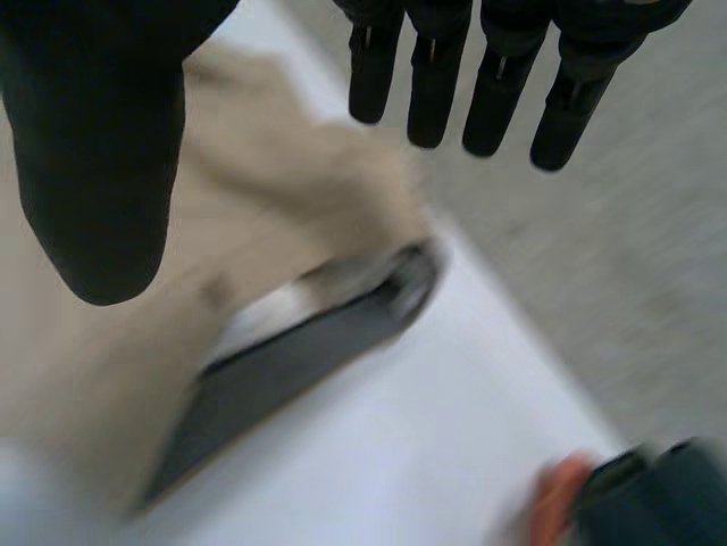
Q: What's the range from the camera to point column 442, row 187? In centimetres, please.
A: It's about 68.5 centimetres away.
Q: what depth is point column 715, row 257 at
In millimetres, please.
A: Approximately 514 millimetres.
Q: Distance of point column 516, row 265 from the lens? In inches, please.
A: Around 25.3 inches.
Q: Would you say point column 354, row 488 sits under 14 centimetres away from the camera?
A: no
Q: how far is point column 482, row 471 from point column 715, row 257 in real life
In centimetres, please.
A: That's roughly 38.4 centimetres.
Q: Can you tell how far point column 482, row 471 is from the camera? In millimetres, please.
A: It's roughly 377 millimetres from the lens.
